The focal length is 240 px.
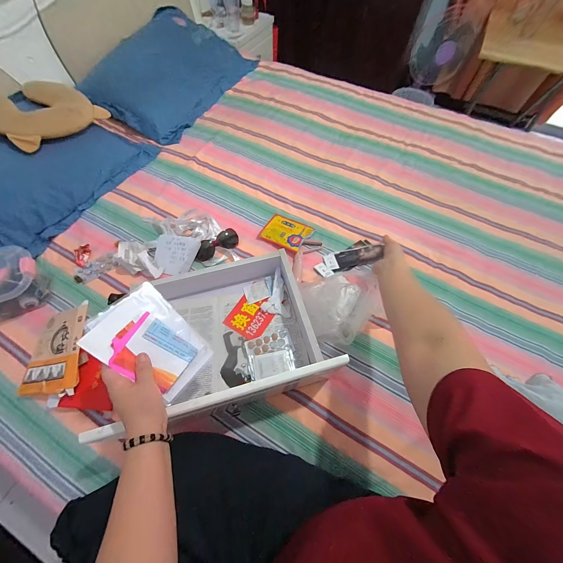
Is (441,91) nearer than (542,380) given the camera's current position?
No

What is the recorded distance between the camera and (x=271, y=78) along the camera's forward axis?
3.927ft

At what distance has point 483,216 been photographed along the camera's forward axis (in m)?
0.769

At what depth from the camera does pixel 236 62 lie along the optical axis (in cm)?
117.0

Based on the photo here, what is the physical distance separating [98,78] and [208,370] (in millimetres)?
1190

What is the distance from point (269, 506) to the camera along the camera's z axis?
414 millimetres

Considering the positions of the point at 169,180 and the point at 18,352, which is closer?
the point at 18,352

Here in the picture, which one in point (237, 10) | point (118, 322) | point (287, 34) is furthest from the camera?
point (287, 34)

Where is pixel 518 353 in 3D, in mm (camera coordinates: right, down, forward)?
(563, 171, 569)

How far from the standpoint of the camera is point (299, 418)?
0.526 meters

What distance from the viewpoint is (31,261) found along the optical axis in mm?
578

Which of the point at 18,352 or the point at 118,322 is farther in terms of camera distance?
the point at 18,352

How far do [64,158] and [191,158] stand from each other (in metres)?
0.392

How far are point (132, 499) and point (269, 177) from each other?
86.8 centimetres

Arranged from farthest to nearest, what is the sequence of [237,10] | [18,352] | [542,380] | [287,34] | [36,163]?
[287,34] → [237,10] → [36,163] → [18,352] → [542,380]

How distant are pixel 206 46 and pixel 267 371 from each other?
55.27 inches

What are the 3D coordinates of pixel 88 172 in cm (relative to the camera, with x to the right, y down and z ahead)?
(-64.5, -36.4, 80.2)

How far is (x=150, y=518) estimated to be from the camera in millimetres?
263

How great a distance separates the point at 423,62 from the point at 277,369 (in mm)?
2639

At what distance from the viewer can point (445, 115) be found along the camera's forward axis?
3.481ft

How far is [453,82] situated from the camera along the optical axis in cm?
188.5

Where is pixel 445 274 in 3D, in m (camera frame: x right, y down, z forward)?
(0.460, -0.021, 0.672)

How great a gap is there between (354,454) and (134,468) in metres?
0.415
